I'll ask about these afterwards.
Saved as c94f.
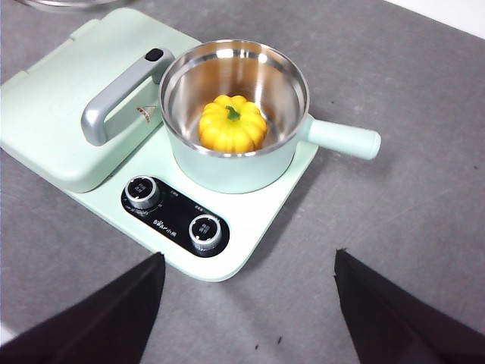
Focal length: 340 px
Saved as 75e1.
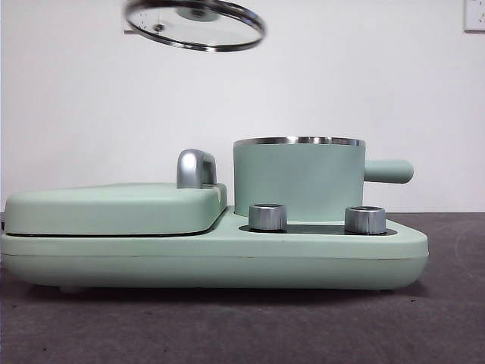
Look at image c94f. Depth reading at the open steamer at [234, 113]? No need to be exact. 377 mm.
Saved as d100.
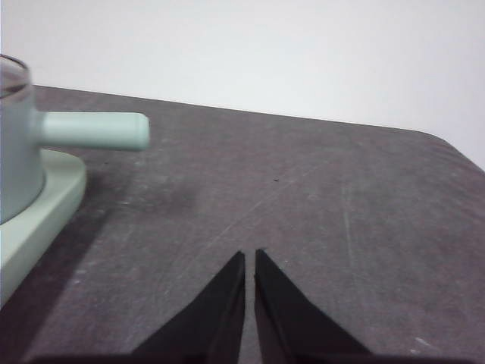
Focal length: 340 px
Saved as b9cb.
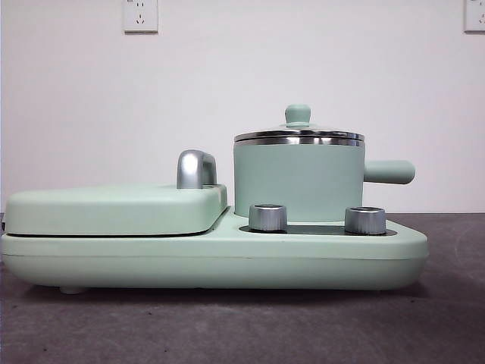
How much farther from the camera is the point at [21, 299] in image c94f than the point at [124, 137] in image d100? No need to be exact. 109 mm.
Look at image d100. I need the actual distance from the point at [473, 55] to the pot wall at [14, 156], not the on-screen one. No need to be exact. 772 mm.
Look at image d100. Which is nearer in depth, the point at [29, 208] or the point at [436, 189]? The point at [29, 208].
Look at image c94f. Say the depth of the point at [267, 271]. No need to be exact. 408 mm.
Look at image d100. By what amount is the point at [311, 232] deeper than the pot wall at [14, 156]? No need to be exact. 136 mm.
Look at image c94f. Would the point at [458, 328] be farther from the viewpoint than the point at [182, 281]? No.
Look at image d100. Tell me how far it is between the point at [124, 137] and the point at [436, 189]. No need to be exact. 447 mm.
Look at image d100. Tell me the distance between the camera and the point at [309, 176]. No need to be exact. 496 mm.
